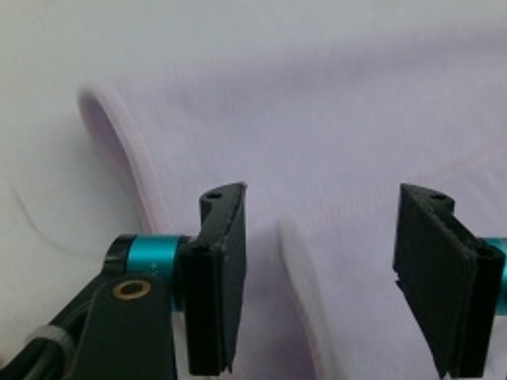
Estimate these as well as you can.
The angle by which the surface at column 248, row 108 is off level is 12°.
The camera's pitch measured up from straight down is 39°.
